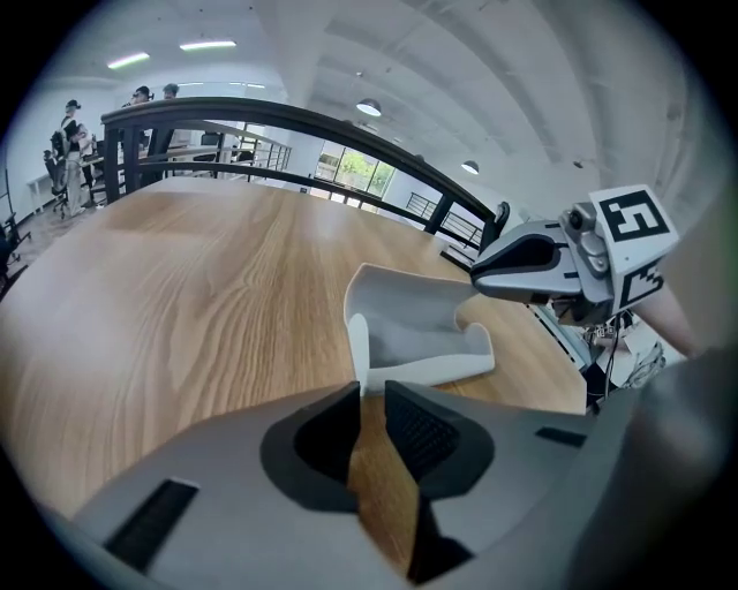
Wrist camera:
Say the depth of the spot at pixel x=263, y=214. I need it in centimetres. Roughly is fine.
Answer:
27 cm
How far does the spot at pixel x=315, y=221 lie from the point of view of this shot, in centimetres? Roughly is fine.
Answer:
32 cm
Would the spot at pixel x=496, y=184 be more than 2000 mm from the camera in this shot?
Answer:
Yes
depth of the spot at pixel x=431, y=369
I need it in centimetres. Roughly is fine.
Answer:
13 cm
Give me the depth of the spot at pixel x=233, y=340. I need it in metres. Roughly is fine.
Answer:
0.11 m
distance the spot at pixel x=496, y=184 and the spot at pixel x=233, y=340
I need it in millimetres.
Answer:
6016 mm
